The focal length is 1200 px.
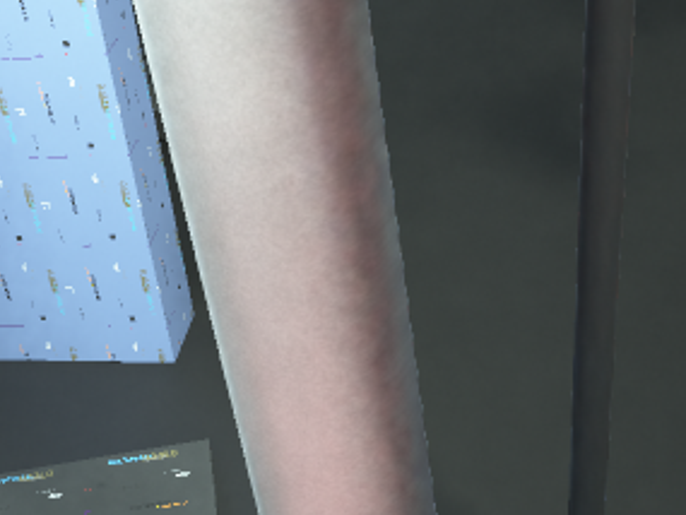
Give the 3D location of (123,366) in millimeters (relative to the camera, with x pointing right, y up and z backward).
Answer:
(-145, -72, -781)

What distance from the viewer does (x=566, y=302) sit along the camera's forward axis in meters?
0.798

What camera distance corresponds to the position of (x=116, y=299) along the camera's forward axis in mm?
757

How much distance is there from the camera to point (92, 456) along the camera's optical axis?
2.321 feet

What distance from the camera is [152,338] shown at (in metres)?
0.770

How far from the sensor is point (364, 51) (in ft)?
0.907

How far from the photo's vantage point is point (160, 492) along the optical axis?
0.661m

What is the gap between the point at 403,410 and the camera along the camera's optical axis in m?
0.319

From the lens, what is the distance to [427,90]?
3.566ft

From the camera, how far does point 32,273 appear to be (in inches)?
29.72
